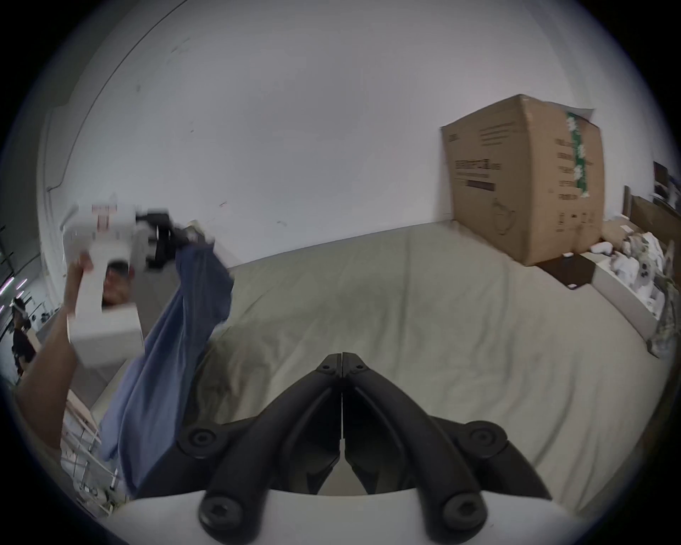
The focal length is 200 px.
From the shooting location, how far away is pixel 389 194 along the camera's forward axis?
94.7 centimetres

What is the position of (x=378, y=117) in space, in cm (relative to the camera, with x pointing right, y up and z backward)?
(18.5, 74.7, -77.1)

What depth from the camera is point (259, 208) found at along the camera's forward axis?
102.3cm

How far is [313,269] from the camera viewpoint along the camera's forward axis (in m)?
0.784

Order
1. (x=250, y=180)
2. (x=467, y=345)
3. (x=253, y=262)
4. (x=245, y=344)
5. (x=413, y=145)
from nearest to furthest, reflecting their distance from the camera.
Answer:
(x=467, y=345)
(x=245, y=344)
(x=413, y=145)
(x=250, y=180)
(x=253, y=262)

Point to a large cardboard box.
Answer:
[526,176]

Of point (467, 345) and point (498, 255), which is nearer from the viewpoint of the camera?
point (467, 345)

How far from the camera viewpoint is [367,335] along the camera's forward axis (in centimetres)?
39.7

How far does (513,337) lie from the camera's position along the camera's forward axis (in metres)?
0.272

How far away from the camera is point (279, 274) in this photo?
0.828 metres

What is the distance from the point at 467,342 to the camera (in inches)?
12.04

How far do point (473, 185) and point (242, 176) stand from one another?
1.130 m

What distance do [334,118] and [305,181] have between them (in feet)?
1.177

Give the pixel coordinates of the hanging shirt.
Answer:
(166, 354)

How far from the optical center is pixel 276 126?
2.682 feet

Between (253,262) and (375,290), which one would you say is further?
(253,262)

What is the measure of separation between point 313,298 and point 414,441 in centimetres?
54.7

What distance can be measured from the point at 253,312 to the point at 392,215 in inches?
31.45

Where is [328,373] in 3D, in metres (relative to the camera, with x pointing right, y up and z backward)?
(-0.005, -0.047, -0.088)
